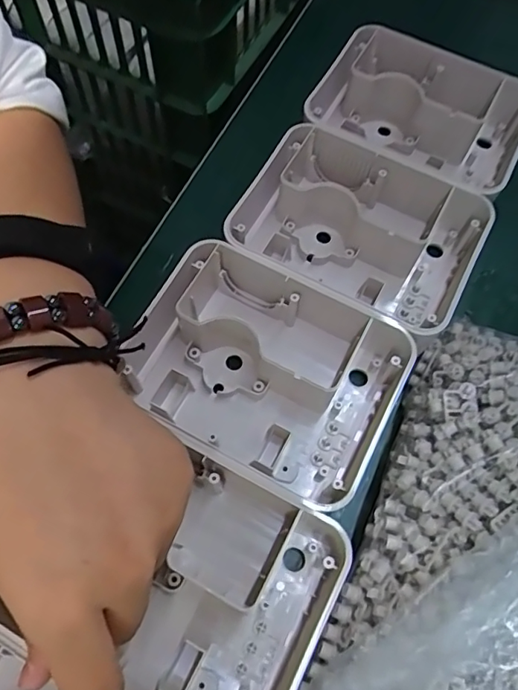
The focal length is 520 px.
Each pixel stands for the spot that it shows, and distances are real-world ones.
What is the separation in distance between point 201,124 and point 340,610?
1.145ft

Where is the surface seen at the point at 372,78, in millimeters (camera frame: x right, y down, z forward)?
(70, -165, 320)

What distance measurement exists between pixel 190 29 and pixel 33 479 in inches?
11.49

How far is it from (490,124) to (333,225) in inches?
5.54

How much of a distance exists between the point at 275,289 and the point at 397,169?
0.333 ft

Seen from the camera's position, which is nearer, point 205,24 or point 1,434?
point 1,434

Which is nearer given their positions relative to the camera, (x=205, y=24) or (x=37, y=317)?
(x=37, y=317)

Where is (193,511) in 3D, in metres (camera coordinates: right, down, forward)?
(-0.032, 0.081, 0.250)

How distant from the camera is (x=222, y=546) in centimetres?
25.2

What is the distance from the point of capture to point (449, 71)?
0.337m

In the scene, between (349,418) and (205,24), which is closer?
(349,418)

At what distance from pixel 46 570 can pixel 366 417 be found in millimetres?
171

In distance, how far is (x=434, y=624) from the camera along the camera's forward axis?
18.5 cm

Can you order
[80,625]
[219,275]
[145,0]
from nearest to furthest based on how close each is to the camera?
[80,625] < [219,275] < [145,0]

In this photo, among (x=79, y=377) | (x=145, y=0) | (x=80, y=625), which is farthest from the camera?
(x=145, y=0)

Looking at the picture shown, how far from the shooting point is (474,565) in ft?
0.632

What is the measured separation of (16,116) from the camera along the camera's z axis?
25.7cm

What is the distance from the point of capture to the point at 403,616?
195 millimetres

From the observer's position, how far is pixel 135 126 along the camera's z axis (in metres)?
0.443

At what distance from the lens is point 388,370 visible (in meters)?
0.275

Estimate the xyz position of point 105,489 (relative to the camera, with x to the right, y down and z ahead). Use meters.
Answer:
(-0.050, 0.047, 0.168)

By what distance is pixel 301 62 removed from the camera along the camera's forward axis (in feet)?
1.189

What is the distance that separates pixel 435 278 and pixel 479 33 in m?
0.444
